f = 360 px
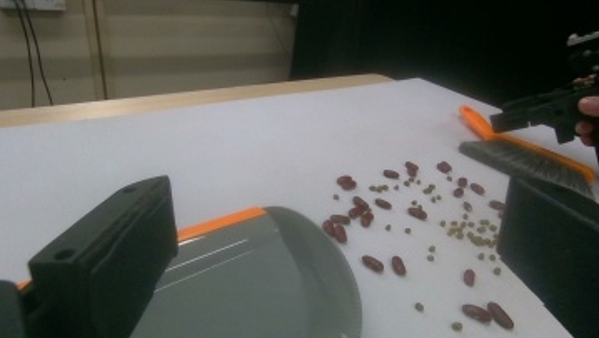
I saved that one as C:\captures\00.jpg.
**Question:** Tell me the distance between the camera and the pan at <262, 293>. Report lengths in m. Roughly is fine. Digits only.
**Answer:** 0.21

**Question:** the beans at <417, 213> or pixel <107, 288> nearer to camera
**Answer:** pixel <107, 288>

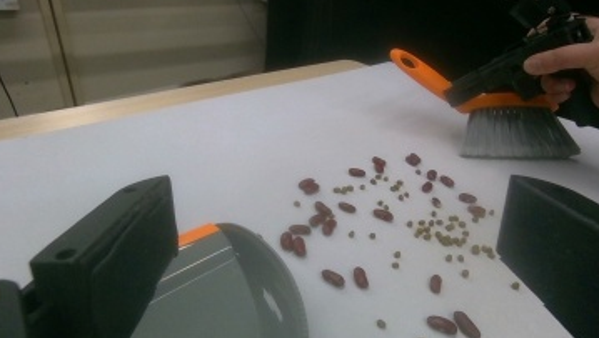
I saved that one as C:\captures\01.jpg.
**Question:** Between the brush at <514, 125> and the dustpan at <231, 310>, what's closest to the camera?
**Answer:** dustpan

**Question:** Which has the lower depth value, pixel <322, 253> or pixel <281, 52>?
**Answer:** pixel <322, 253>

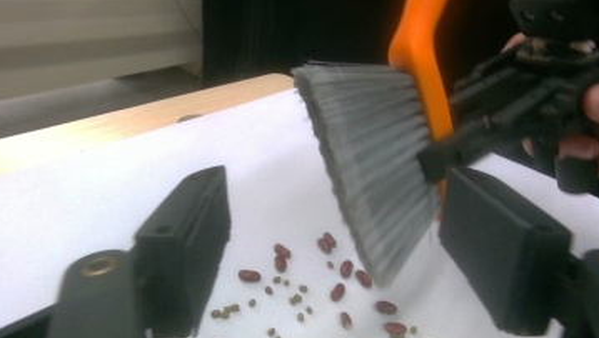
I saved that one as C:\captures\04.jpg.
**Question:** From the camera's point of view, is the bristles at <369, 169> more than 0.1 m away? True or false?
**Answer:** True.

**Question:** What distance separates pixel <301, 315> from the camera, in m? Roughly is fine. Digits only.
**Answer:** 0.25

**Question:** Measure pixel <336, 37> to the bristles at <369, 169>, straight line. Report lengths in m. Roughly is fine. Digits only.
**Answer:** 1.08

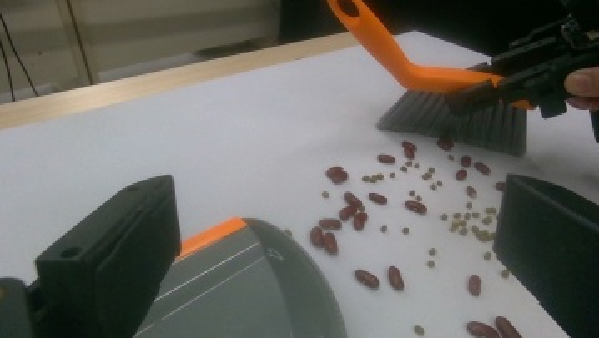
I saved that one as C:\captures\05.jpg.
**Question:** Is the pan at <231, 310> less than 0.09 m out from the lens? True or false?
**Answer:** False.

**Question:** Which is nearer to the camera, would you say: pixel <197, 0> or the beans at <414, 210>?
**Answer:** beans at <414, 210>

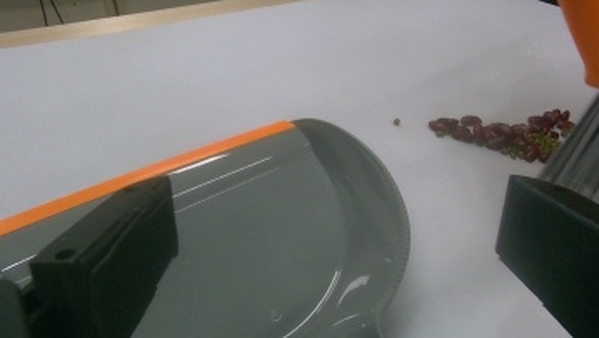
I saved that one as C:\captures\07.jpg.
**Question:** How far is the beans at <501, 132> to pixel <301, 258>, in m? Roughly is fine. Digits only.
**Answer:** 0.19

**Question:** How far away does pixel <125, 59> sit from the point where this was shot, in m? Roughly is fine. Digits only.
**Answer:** 0.31

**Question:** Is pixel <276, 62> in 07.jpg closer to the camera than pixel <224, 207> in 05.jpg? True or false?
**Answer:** False.

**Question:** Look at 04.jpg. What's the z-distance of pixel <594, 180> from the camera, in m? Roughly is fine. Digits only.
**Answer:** 0.25

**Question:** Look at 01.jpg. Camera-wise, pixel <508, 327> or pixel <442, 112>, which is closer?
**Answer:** pixel <508, 327>

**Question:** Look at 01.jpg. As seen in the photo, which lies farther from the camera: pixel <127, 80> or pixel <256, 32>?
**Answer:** pixel <256, 32>

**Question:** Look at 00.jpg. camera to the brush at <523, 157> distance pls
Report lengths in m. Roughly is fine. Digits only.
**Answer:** 0.42

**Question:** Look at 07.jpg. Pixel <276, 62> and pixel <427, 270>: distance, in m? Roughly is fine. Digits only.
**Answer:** 0.23

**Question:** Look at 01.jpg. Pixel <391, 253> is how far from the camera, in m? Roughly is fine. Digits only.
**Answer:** 0.26

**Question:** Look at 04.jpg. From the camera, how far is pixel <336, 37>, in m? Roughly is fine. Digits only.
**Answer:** 1.17

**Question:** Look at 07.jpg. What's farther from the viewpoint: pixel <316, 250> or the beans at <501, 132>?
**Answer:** beans at <501, 132>

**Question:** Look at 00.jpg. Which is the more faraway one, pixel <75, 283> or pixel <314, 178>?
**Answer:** pixel <314, 178>

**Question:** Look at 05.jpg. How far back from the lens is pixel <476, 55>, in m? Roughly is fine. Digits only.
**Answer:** 0.59

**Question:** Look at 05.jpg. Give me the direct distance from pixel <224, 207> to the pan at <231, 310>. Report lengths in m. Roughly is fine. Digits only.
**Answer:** 0.08

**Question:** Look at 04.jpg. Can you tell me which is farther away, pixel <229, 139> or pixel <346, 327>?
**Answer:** pixel <229, 139>

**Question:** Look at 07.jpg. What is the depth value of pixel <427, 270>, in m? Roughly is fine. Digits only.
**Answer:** 0.18

